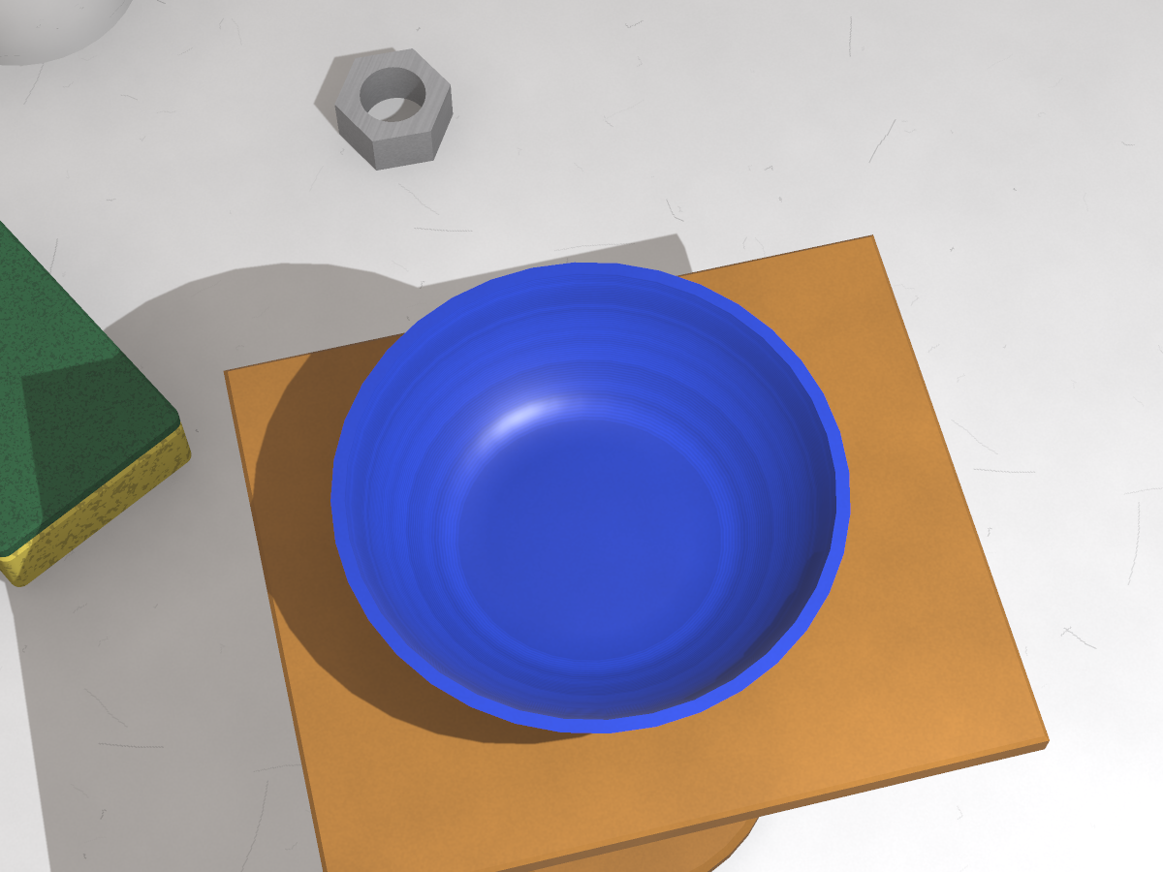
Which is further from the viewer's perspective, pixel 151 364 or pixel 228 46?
pixel 228 46

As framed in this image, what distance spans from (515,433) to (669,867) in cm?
15.5

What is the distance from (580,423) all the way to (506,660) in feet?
0.205

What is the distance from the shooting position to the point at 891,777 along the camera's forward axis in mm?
505

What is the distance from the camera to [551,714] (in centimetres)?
48.1

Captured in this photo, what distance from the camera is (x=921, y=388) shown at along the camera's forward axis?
546mm

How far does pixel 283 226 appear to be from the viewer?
72.6 cm

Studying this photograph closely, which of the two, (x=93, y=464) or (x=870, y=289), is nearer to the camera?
(x=870, y=289)

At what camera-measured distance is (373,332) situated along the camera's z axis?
0.709m

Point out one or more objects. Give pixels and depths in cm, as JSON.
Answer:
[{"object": "nut", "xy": [390, 83], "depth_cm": 74.0}]

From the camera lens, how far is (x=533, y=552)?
52.3 cm

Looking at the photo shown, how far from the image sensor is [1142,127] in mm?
744

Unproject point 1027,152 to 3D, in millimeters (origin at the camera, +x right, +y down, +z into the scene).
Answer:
(143, -91, 740)

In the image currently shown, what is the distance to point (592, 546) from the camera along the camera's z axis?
0.523 meters

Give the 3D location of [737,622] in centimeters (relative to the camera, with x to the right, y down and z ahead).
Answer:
(3.4, 4.1, 50.7)

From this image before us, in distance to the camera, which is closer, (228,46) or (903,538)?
(903,538)

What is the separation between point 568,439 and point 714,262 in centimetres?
19.9

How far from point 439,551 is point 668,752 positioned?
68 millimetres
